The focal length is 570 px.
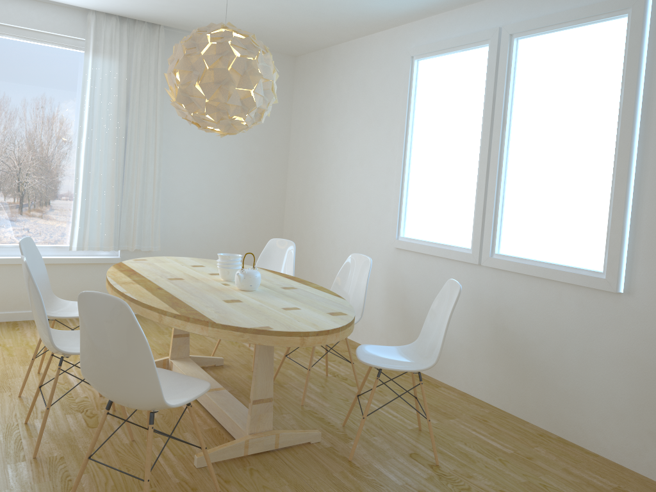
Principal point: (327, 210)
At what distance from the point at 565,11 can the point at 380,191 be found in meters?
2.02

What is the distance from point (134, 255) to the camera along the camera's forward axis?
5326 millimetres

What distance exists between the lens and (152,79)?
17.2ft

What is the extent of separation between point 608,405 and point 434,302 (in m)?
1.07

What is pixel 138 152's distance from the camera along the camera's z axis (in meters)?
5.21

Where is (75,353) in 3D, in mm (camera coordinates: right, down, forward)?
(-1182, 671, 2659)

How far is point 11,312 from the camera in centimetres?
480

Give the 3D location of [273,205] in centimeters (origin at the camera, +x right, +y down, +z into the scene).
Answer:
(-59, -5, 608)

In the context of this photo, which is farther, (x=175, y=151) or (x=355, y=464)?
(x=175, y=151)

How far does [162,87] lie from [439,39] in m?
2.59

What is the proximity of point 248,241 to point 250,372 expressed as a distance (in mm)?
2153

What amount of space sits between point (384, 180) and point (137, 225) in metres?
2.29

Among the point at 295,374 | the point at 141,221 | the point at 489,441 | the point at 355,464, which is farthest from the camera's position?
the point at 141,221

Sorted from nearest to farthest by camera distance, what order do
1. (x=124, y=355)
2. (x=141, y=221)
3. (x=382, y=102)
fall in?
(x=124, y=355)
(x=382, y=102)
(x=141, y=221)

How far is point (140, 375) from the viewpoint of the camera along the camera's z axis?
6.74ft

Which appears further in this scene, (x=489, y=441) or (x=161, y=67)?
(x=161, y=67)

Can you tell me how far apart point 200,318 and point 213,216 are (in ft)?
10.9

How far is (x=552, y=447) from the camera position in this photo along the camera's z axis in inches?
123

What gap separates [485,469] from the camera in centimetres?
282

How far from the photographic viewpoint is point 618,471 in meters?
2.91

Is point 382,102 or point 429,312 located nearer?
point 429,312

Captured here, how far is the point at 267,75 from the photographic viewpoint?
3119mm

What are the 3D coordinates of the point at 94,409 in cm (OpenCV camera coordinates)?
(-131, 112, 317)
